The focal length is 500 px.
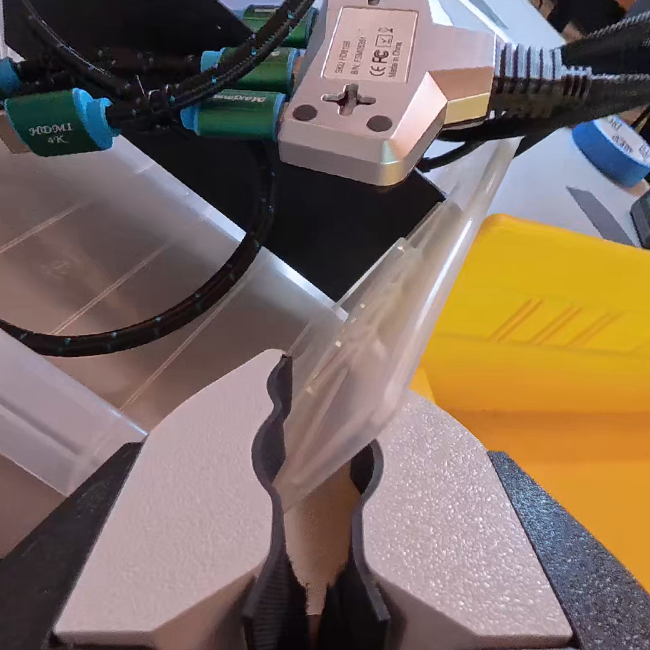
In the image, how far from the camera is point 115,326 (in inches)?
7.61

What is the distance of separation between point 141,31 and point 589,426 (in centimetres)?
28.7

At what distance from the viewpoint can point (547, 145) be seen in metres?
0.535

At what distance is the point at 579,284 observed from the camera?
0.200 m

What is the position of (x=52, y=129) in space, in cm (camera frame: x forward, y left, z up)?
(16.9, 8.6, 5.9)

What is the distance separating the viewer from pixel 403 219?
7.94 inches

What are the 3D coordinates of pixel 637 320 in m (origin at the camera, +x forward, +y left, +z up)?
(0.229, -0.141, -0.001)

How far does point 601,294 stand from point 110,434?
0.191 meters

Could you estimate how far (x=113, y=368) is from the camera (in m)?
0.182

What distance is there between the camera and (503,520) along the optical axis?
76mm

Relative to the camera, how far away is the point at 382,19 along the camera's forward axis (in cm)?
18.1

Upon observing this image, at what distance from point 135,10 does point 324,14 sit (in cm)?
6.6

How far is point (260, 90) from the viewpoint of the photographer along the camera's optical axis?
0.178 meters

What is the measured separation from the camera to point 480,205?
15.1 cm

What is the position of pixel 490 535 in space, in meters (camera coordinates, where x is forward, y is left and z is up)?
(0.073, -0.025, -0.033)
